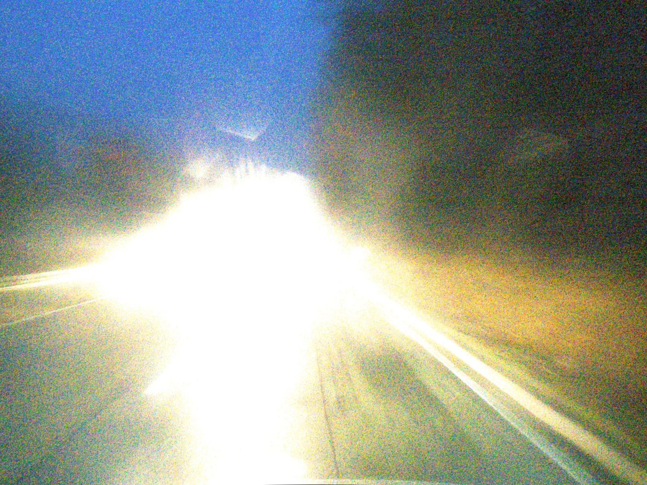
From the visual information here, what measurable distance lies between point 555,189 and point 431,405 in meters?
11.9

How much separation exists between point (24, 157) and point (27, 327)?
169 feet

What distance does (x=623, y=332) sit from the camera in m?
8.67

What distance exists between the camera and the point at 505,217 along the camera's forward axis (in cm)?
2022

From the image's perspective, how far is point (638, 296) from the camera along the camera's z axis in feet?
30.4

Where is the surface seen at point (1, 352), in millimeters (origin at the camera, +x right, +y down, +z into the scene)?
(-4605, 1497, 9302)

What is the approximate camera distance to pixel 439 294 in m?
17.5

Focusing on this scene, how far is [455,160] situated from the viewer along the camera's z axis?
1079 inches

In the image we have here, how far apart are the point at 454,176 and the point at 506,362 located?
20831 mm

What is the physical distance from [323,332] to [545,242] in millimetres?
6502

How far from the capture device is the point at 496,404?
658 centimetres

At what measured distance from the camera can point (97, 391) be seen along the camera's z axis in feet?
22.5

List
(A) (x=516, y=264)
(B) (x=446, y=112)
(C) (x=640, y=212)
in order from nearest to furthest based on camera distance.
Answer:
(C) (x=640, y=212) < (A) (x=516, y=264) < (B) (x=446, y=112)

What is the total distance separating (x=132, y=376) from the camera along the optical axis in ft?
25.0

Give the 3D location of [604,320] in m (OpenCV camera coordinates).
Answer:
(4.05, 1.07, 9.46)

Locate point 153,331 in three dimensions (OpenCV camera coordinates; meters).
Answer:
(-3.02, 1.50, 11.57)

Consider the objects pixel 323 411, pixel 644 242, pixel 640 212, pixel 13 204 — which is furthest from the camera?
pixel 13 204

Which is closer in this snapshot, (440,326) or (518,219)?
(440,326)

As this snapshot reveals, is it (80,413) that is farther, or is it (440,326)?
(440,326)

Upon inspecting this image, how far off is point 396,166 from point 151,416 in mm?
38612

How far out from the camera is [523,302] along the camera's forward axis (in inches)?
486

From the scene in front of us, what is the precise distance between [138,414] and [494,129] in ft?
58.9

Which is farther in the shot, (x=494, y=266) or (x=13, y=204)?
(x=13, y=204)
